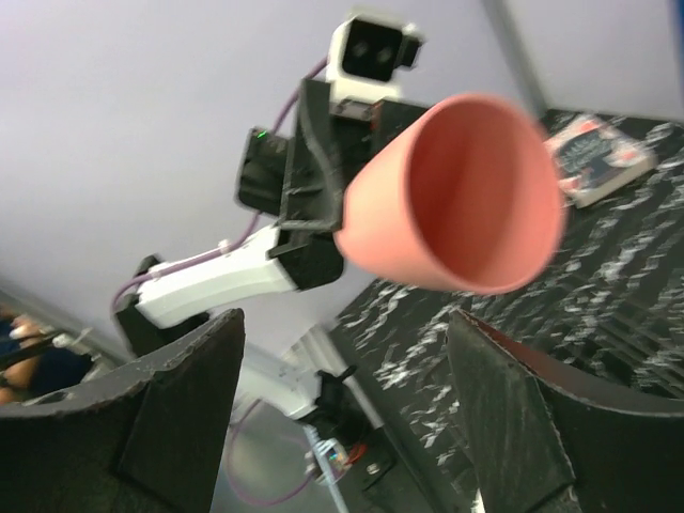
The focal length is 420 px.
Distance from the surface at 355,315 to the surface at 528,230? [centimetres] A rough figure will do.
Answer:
roughly 76cm
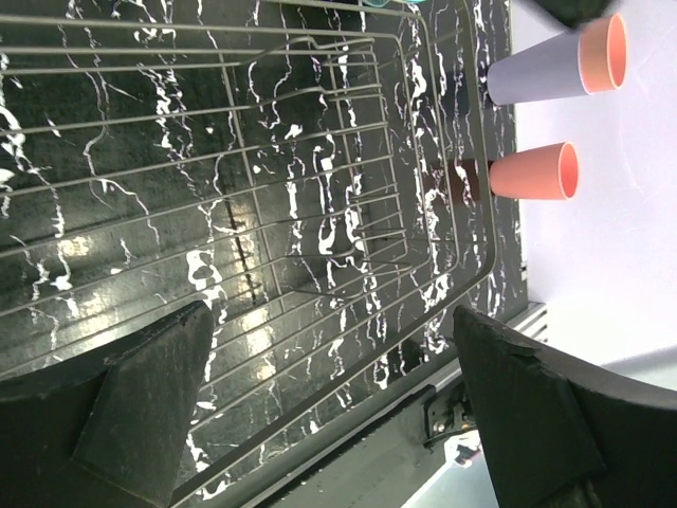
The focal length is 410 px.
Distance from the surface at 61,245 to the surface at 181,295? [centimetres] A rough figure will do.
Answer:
roughly 8cm
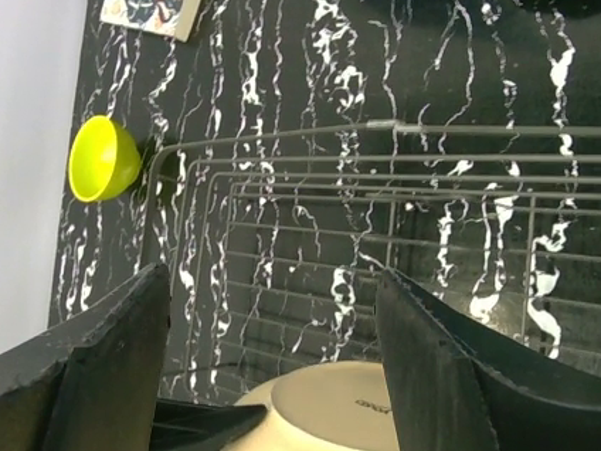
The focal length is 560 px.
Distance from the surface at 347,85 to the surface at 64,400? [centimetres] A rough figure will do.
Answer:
roughly 49cm
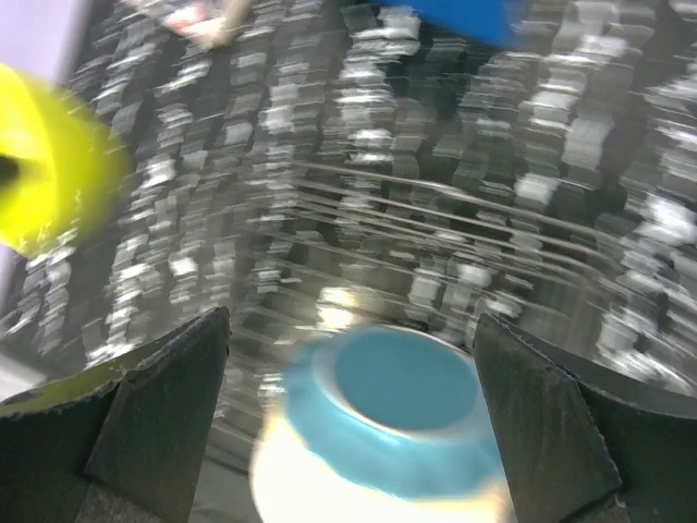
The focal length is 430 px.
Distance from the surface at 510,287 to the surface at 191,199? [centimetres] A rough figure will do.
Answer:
roughly 41cm
